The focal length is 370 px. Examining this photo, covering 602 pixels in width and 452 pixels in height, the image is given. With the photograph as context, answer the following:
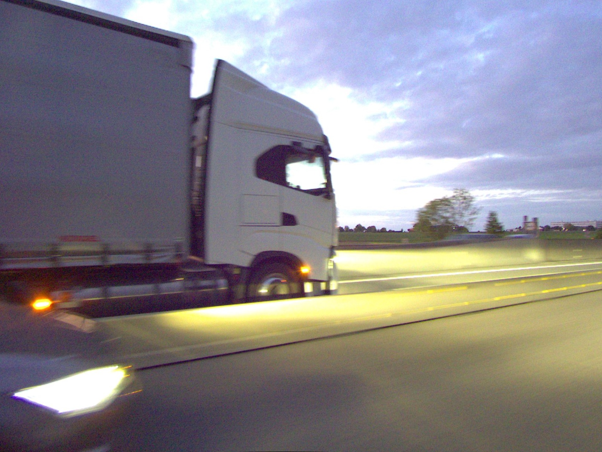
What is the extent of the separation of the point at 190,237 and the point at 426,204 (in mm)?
51532

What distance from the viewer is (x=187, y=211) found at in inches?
201

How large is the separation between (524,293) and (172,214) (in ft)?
24.3

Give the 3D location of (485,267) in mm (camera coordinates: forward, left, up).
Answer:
(15445, -7524, -1619)

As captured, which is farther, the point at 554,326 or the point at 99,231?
the point at 554,326

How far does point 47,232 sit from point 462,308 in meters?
6.63

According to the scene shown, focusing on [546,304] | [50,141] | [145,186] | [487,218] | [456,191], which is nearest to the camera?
[50,141]

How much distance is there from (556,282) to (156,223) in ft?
29.2

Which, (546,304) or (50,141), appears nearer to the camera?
(50,141)

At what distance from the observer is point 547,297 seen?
28.3 ft

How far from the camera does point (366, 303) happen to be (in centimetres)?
552

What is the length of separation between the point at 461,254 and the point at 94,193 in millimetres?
14038

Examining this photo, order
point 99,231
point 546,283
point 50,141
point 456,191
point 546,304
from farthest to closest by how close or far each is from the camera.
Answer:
point 456,191
point 546,283
point 546,304
point 99,231
point 50,141

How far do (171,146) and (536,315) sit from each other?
685 cm

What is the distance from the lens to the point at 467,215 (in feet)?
179

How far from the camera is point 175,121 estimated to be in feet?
16.7

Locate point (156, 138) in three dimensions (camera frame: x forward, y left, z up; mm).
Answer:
(4940, 1951, 1136)

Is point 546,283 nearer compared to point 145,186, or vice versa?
point 145,186

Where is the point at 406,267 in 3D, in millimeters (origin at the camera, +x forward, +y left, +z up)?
(13136, -3708, -1403)

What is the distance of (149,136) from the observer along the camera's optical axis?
4875 mm

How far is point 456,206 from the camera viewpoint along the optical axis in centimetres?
5576

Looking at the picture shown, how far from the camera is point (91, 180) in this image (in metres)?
4.51

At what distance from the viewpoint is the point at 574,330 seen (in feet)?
19.3
